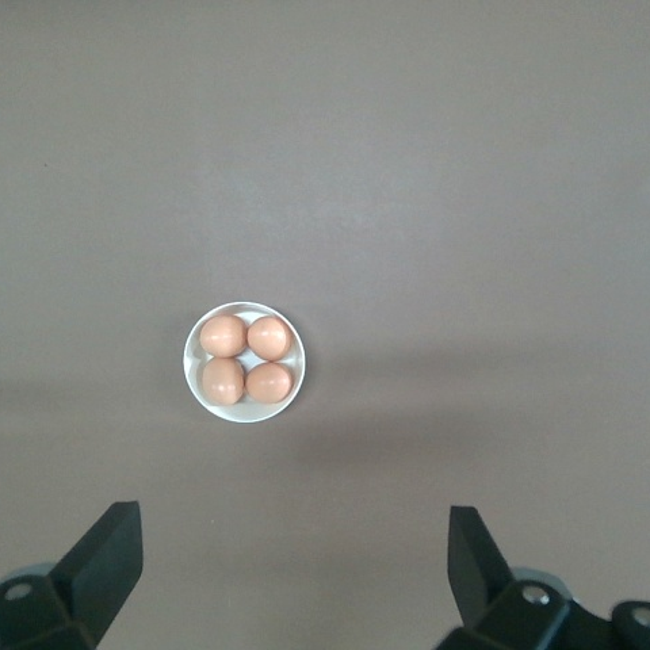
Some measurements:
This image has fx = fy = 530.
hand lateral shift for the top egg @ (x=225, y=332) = left: 9.1 cm
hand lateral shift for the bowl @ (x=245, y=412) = left: 7.5 cm
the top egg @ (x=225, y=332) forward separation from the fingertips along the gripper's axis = 34.3 cm
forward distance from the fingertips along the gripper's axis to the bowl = 35.3 cm
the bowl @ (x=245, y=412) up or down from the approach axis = down
